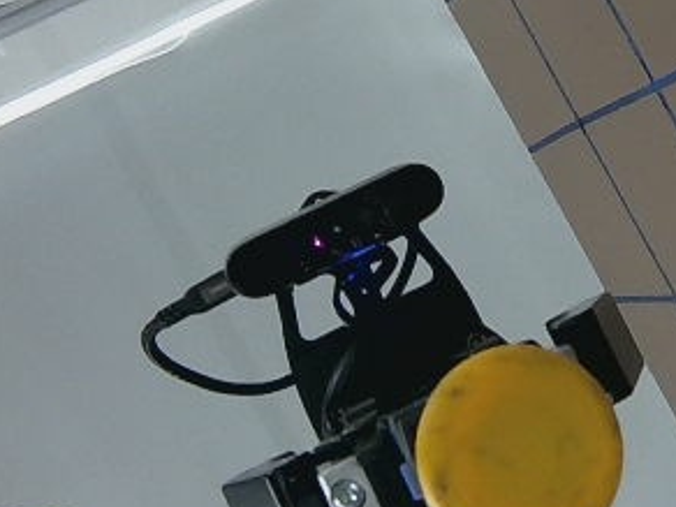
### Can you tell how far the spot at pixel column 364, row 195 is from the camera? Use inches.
About 15.8 inches

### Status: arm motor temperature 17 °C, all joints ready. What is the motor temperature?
17 °C

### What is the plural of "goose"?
The plural of "goose" is "geese".

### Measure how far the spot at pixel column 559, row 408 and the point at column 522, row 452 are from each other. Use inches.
About 0.4 inches

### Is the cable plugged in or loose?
It is plugged into the end of the black bar.

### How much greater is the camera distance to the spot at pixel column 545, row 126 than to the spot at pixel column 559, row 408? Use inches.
About 45.7 inches

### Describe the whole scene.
A black bar-shaped device with small purple and blue lights sits on a black bracket, with a cable looping from its left end. A round yellow object is in front of the bracket at the lower right, between dark blocky parts. Behind them is a pale grey surface, with a brownish area crossed by blue and dark lines at the upper right.

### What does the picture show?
It shows a black camera-like bar on a bracket with a cable, next to a round yellow object, above a pale grey surface.

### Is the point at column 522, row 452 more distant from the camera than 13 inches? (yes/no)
No

